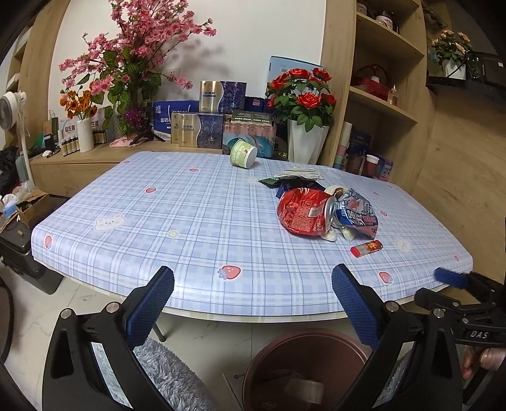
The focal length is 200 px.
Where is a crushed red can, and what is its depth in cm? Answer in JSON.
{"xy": [302, 210], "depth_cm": 33.0}
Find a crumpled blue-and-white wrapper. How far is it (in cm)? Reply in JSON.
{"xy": [357, 215], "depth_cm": 34.4}
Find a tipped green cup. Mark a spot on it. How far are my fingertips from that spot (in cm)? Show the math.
Where the fingertips would meet: at (251, 260), depth ~ 13.1 cm
Tipped green cup: at (243, 153), depth ~ 55.2 cm
Forward = object depth - fingertip depth = 55.2 - 13.1 = 42.1 cm
Right of the fingertips ~ -2.2 cm
Down from the fingertips ~ -19.9 cm
Distance = sqrt(forward**2 + right**2 + down**2) = sqrt(42.1**2 + (-2.2)**2 + (-19.9)**2) = 46.6 cm
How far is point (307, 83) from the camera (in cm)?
57.1
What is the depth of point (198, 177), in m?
0.498
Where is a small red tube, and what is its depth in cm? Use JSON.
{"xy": [366, 248], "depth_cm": 31.0}
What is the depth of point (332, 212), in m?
0.310
